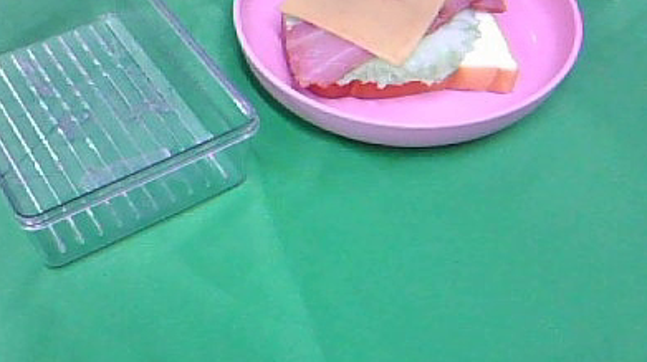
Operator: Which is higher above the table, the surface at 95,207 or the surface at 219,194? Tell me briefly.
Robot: The surface at 95,207 is higher.
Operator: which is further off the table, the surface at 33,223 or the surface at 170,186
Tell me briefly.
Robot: The surface at 33,223 is higher.
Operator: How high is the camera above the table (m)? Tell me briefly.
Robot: The camera is at 0.352 metres.
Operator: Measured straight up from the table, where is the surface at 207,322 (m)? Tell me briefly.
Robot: Its height is 0.000 metres.
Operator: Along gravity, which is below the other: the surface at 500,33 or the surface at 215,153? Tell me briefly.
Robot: The surface at 500,33 is lower.
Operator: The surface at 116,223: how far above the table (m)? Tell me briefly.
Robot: Its height is 0.015 metres.
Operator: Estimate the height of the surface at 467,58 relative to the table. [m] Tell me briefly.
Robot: Its height is 0.024 metres.
